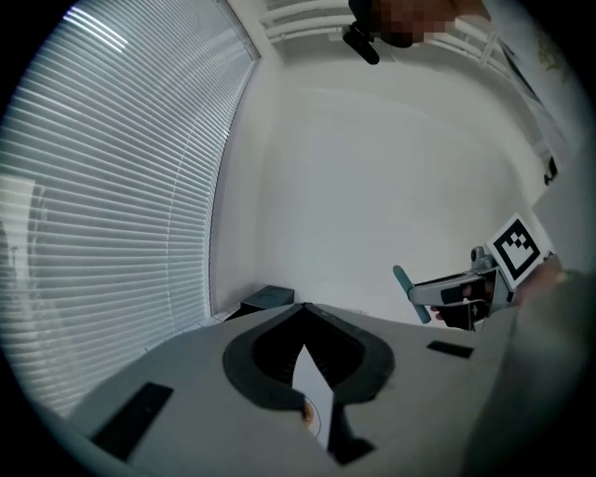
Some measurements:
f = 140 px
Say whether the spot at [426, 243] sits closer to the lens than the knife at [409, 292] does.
No.

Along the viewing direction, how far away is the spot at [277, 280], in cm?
About 70.7 cm.

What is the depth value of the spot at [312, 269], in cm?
About 66.2 cm.

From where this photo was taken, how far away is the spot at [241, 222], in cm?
About 64.1 cm.

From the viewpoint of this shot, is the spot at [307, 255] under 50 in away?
Yes.

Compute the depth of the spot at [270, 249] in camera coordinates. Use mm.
About 727 mm.

